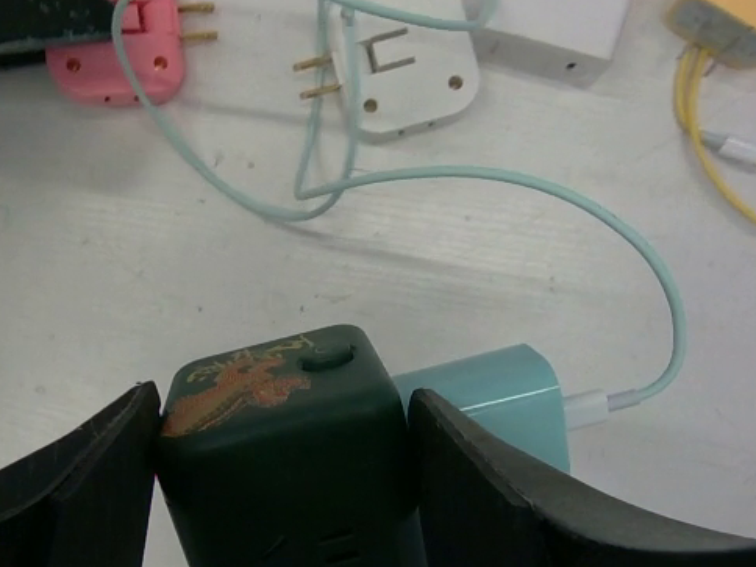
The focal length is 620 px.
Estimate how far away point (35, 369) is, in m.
0.286
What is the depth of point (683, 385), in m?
0.261
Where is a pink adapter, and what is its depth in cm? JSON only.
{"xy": [86, 71], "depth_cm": 26.2}
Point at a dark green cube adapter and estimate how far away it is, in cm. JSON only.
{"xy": [288, 460], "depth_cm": 12.9}
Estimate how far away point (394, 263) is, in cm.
27.0
